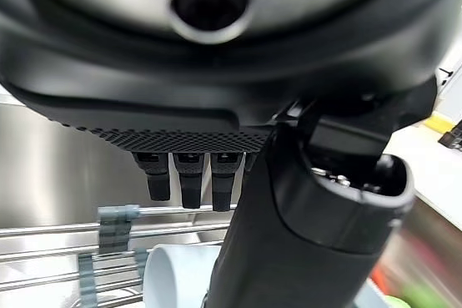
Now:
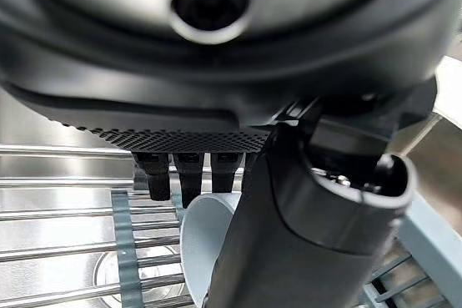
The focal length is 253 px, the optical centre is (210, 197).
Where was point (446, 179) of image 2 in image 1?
hidden
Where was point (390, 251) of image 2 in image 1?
hidden
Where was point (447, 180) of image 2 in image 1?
hidden
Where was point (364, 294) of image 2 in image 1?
out of view
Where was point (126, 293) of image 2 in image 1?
out of view
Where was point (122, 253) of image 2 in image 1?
out of view
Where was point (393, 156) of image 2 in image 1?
on the gripper
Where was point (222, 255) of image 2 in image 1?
on the gripper
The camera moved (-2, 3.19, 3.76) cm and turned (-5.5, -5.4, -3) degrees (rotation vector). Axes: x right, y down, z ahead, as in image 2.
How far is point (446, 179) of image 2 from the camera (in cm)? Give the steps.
Match in image 1: hidden, so can't triangulate
Estimated depth ≈ 41.9 cm
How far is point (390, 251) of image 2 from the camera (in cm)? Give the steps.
Match in image 1: hidden, so can't triangulate
Estimated depth ≈ 20.9 cm
